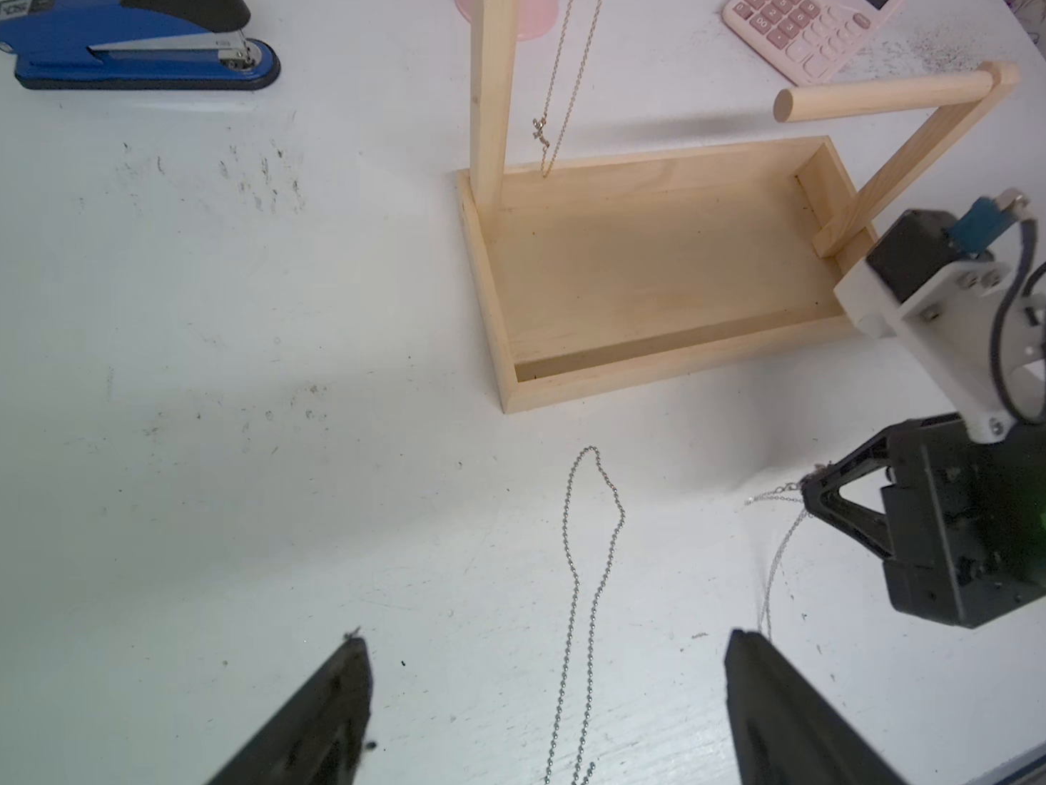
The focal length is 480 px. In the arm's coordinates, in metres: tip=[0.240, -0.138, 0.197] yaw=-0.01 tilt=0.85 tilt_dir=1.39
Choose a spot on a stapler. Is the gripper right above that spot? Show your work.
Stapler: at (149, 30)
Spot straight below the gripper: (492, 608)
Error right in the image: about -0.235 m
Error up in the image: about 0.320 m
Image right, in the arm's axes = (cos(yaw), sin(yaw)) = (cos(-0.01), sin(-0.01)) = (1.000, -0.010)
Image up, in the arm's axes = (-sin(yaw), cos(yaw)) = (0.010, 1.000)
Move = error right * image right + error up * image up = -0.235 * (1.000, -0.010) + 0.320 * (0.010, 1.000) = (-0.232, 0.322) m
Target = tip + move = (0.240, -0.138) + (-0.232, 0.322) = (0.008, 0.184) m
Distance to move = sqrt((-0.232)^2 + 0.322^2) = 0.397 m
Lined up (within 0.02 m)? 0.397 >= 0.02, so no
